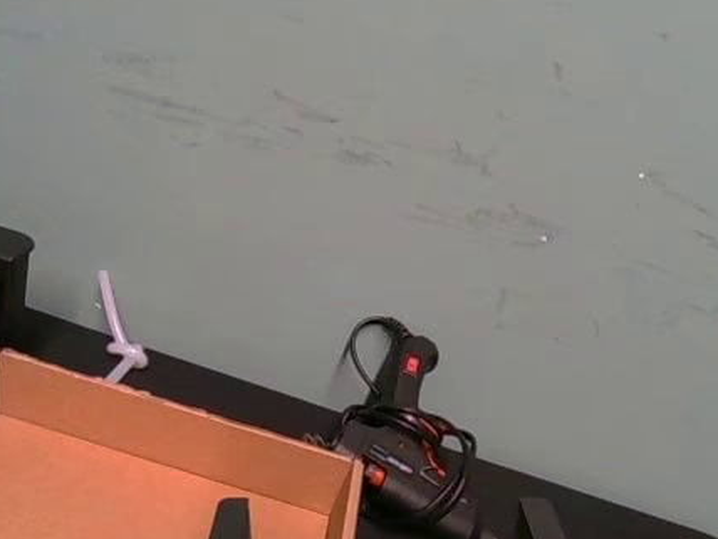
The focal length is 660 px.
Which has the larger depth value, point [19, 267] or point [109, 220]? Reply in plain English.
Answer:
For point [19, 267] versus point [109, 220], the deeper object is point [109, 220].
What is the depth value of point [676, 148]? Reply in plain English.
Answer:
Looking through the camera, point [676, 148] is about 0.364m away.
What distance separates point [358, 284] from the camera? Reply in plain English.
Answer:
The depth at point [358, 284] is 0.417m.
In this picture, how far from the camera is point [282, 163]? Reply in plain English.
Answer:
The depth at point [282, 163] is 0.399m.
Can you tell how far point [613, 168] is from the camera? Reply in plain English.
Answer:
Relative to the camera, point [613, 168] sits at a depth of 0.372m.
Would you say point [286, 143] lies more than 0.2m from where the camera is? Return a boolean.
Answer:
True
